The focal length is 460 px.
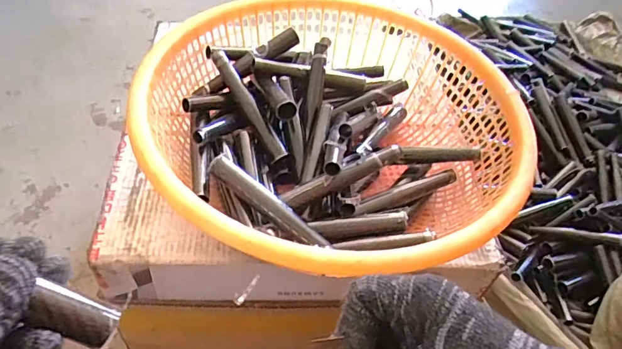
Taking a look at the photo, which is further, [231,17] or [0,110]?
[0,110]

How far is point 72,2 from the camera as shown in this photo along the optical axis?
1237 millimetres

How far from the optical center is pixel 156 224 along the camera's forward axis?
1.649 feet

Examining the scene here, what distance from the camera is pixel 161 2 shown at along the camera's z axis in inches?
51.61

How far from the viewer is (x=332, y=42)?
2.101 ft

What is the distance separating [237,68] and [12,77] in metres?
0.763

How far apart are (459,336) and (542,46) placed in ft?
3.738

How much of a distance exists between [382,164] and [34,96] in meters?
0.872

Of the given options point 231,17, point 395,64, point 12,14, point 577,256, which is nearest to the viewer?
point 231,17

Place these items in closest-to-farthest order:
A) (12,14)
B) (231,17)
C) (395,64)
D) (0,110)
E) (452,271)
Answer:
1. (452,271)
2. (231,17)
3. (395,64)
4. (0,110)
5. (12,14)

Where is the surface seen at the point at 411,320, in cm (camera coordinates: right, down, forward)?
(5.3, 7.7, 24.4)

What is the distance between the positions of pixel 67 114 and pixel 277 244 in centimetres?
81.4

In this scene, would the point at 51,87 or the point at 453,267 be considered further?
the point at 51,87

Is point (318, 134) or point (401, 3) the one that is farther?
point (401, 3)

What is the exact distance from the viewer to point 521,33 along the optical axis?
48.75 inches

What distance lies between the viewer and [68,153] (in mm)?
916

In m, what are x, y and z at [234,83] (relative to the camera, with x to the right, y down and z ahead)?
(-0.090, -0.106, 0.543)

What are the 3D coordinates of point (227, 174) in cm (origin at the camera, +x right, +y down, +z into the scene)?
(-8.2, 0.0, 45.4)

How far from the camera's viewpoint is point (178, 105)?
1.744 ft

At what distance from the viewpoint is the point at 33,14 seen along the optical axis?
1.193 meters

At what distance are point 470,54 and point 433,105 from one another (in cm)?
8.3

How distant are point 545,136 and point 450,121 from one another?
0.459m

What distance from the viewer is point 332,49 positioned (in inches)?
25.43
